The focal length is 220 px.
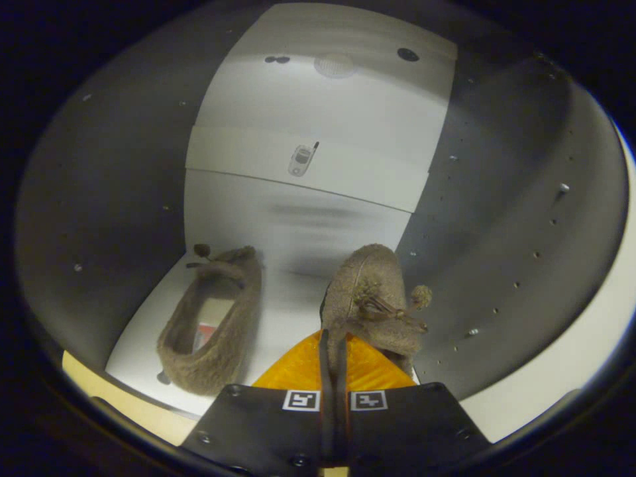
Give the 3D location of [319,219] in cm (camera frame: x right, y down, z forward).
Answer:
(0.2, -3.0, 30.0)

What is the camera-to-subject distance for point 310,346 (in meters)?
0.116

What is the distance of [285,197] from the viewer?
0.284m

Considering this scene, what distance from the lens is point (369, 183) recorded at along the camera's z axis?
27.6 cm

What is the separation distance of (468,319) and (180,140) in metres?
0.389

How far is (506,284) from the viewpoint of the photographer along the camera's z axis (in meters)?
0.114

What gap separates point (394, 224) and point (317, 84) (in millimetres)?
253

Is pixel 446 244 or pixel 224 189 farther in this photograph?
pixel 224 189

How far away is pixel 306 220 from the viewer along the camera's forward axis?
0.300 meters

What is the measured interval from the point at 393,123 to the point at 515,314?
27.9cm

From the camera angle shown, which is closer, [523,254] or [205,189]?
[523,254]

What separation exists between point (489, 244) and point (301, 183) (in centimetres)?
23.1

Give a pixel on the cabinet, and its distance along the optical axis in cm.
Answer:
(504, 232), 12.7 cm

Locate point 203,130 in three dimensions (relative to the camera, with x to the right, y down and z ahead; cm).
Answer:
(-15.8, -16.7, 23.0)

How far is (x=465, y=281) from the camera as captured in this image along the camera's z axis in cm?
16.1

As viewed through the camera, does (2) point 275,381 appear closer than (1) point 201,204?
Yes

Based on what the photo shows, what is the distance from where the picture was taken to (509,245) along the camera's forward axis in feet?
0.392

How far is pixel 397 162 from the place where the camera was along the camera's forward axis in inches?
10.33
